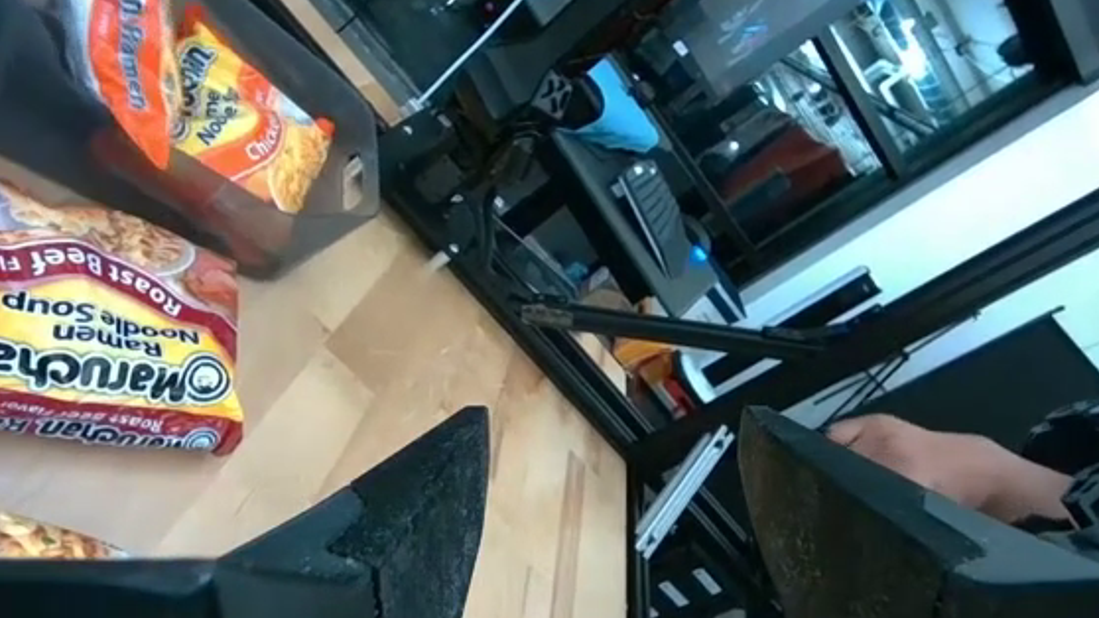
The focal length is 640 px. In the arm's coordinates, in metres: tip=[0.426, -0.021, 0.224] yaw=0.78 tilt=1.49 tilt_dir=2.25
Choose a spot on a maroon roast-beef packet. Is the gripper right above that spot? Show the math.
Maroon roast-beef packet: at (54, 353)
Going straight down, the gripper lands: below the image
Offset right in the image: about -0.080 m
Offset up in the image: about 0.110 m
Image right, in the arm's axes = (cos(yaw), sin(yaw)) = (cos(0.78), sin(0.78)) = (0.711, 0.703)
Image up, in the arm's axes = (-sin(yaw), cos(yaw)) = (-0.703, 0.711)
Move = offset right * image right + offset up * image up = -0.080 * (0.711, 0.703) + 0.110 * (-0.703, 0.711) = (-0.134, 0.022) m
New position = tip + move = (0.426, -0.021) + (-0.134, 0.022) = (0.292, 0.001) m
Length of the move = sqrt((-0.134)^2 + 0.022^2) = 0.136 m
Lined up (within 0.02 m)? 0.136 >= 0.02, so no
